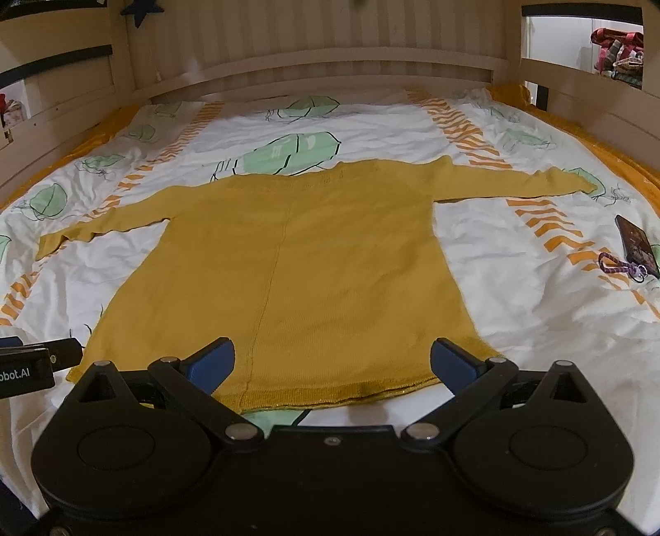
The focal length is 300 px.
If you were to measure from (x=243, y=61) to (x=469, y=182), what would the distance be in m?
1.21

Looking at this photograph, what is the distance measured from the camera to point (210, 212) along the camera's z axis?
453mm

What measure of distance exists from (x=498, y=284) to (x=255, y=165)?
1.753 feet

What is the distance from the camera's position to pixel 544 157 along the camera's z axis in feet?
1.79

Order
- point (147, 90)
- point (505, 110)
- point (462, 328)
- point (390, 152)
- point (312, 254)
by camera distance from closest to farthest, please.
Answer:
point (462, 328) → point (312, 254) → point (390, 152) → point (505, 110) → point (147, 90)

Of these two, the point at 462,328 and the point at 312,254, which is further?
the point at 312,254

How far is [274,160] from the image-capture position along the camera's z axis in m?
0.62

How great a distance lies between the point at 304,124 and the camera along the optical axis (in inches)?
31.31

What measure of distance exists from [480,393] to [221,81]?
1.53 meters

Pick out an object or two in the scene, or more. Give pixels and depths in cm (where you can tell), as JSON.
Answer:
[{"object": "pale wooden bed rail", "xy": [577, 78]}, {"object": "leaf-printed white duvet", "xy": [516, 264], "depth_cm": 29.4}]

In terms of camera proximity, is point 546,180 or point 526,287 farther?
point 546,180

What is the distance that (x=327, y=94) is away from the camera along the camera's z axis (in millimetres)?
1094

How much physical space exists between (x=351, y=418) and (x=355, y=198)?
1.043ft

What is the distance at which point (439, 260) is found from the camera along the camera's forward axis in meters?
0.30

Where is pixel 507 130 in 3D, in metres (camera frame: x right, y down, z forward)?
(0.480, -0.384, 0.695)

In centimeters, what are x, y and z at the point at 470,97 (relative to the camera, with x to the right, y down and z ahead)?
(53.1, -66.4, 97.5)

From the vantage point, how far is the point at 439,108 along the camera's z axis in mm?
853

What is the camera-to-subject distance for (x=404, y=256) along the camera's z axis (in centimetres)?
31.4
